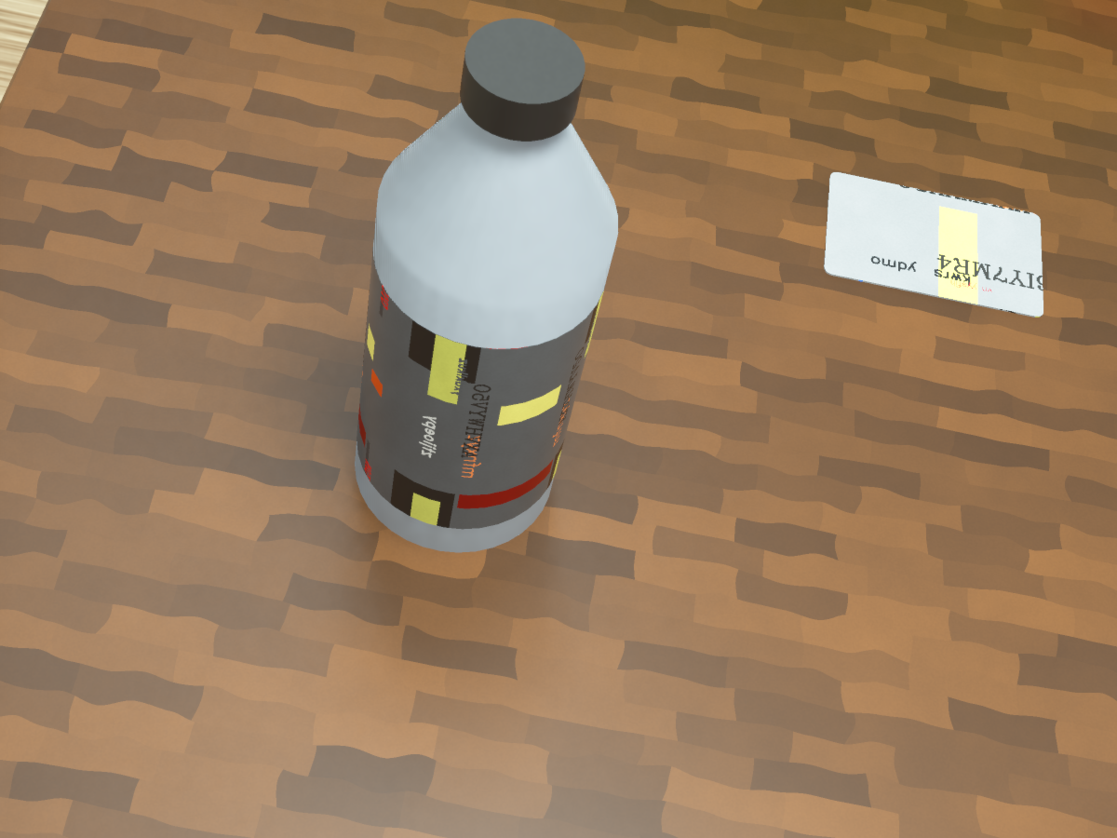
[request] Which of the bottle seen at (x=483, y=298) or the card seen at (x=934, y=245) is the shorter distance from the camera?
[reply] the bottle
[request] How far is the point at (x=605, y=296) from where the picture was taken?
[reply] 620 millimetres
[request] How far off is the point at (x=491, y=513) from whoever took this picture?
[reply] 533 millimetres
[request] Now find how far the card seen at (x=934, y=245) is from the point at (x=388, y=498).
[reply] 251 millimetres
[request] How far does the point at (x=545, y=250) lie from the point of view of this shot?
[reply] 441 millimetres
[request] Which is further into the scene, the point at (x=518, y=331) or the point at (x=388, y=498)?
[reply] the point at (x=388, y=498)
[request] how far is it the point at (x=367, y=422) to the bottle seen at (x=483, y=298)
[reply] 94 millimetres
